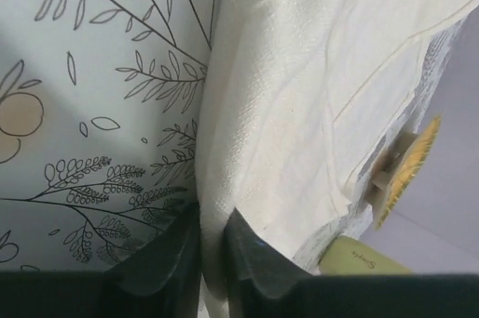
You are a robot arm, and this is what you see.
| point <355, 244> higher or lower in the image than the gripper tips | Lower |
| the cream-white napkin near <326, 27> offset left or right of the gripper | Right 0.04 m |
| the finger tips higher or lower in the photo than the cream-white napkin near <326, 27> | Lower |
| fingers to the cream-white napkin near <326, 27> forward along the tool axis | 0.05 m |
